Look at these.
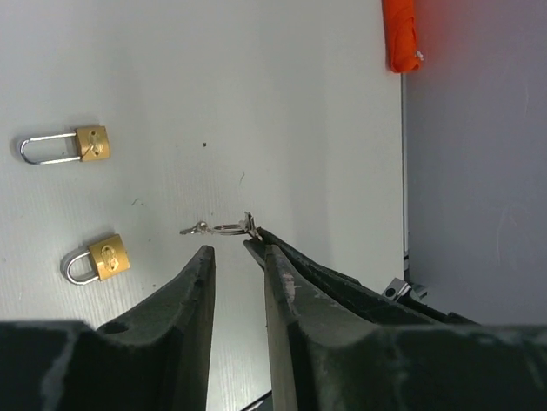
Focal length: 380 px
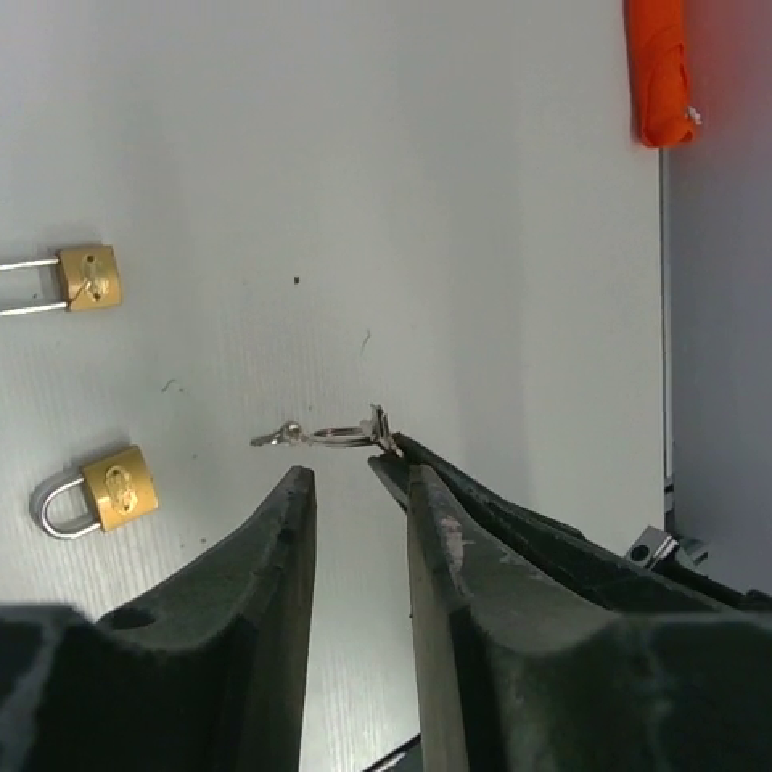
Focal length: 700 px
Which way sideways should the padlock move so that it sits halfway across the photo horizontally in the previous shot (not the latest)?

right

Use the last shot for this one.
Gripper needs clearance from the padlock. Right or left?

right

